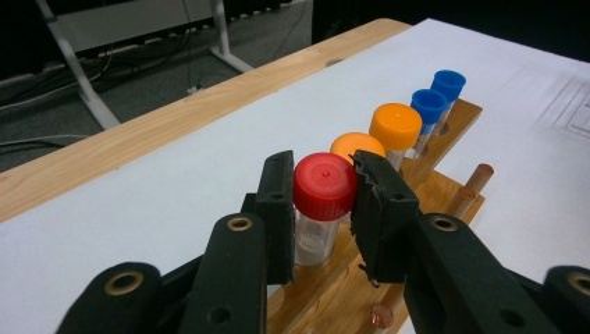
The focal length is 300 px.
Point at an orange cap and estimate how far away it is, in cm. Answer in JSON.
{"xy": [395, 123], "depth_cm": 12.7}
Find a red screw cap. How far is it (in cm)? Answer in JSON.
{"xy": [324, 176], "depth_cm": 9.4}
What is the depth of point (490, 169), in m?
0.185
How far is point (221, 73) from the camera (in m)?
1.690
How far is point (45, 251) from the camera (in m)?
0.219
